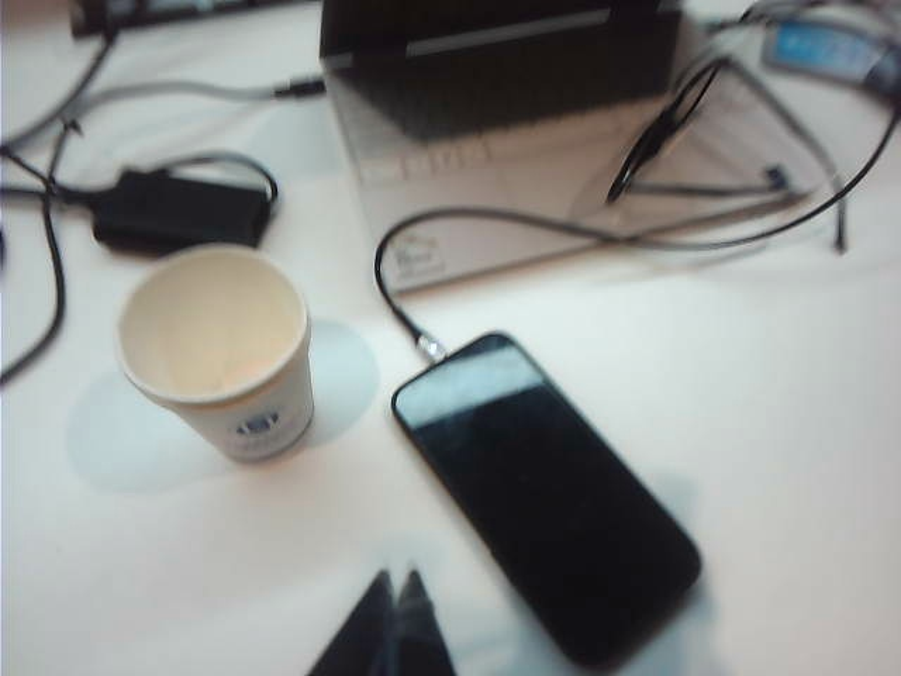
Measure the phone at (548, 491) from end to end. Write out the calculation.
Physical span ≈ 16.5 cm
Edges: (447, 357), (650, 627)
Apparent span = sqrt((650 - 447)^2 + (627 - 357)^2) = 338 px
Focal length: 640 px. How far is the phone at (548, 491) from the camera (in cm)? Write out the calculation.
Distance = focal length * physical span / apparent span = 640 * 16.5 / 338 = 31.2 cm
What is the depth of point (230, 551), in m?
0.31
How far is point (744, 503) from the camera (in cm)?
32.7
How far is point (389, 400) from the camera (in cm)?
34.8
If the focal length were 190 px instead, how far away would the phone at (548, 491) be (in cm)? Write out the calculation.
Distance = focal length * physical span / apparent span = 190 * 16.5 / 338 = 9.3 cm
